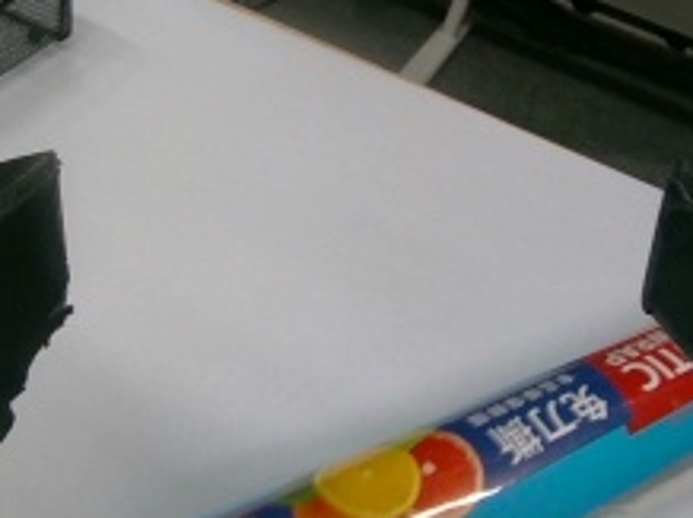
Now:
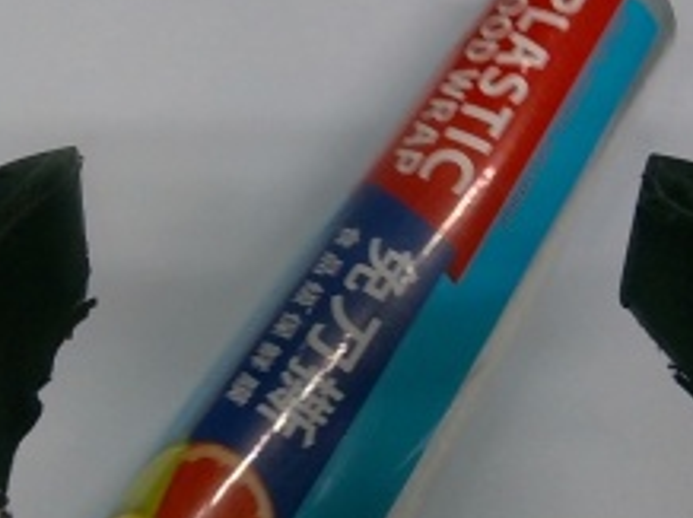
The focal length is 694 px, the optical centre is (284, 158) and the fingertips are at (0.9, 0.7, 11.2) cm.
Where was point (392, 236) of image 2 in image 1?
[597, 388]
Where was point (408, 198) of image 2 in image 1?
[610, 377]
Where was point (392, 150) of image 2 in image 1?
[605, 352]
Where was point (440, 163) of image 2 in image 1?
[637, 368]
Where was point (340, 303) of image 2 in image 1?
[553, 405]
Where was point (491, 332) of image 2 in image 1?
[646, 479]
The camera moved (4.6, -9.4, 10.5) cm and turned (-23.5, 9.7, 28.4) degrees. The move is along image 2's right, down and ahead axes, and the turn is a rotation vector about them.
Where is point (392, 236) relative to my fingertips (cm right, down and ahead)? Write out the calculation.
Match in image 1: (597, 388)
Lens distortion: small
With the camera's turn undone = (597, 388) rotated by (23.5, -9.7, -28.4) degrees = (464, -35)
Shift in y = -35 - 236 = -271 px
Pixels from centre = -35 - 158 = -193 px
Depth = (focal length · move down - pixels from centre · move ahead) / shift = (694 · (-9.4) - (-193) · 10.5) / (-271) = (-6523.6 - (-2026.5)) / (-271) = -4497.1 / (-271) = 16.6 cm
Right of the camera = (x - centre x) · depth / focal length = (392 - 284) · 16.6 / 694 = 2.6 cm
Down from the camera = (y - centre y) · depth / focal length = (236 - 158) · 16.6 / 694 = 1.9 cm
From the fingertips = (right, down, depth) - fingertips = (2.6, 1.9, 16.6) - (0.9, 0.7, 11.2) = (1.7, 1.2, 5.4) cm
Between the fingers? no
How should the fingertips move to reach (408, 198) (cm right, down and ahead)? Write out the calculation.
Match in image 1: (610, 377)
Lens distortion: small
With the camera's turn undone = (610, 377) rotated by (23.5, -9.7, -28.4) degrees = (471, -50)
Shift in y = -50 - 198 = -248 px
Pixels from centre = -50 - 158 = -208 px
Depth = (focal length · move down - pixels from centre · move ahead) / shift = (694 · (-9.4) - (-208) · 10.5) / (-248) = (-6523.6 - (-2184)) / (-248) = -4339.6 / (-248) = 17.5 cm
Right of the camera = (x - centre x) · depth / focal length = (408 - 284) · 17.5 / 694 = 3.1 cm
Down from the camera = (y - centre y) · depth / focal length = (198 - 158) · 17.5 / 694 = 1.0 cm
From the fingertips = (right, down, depth) - fingertips = (3.1, 1.0, 17.5) - (0.9, 0.7, 11.2) = (2.2, 0.3, 6.3) cm
Between the fingers? no
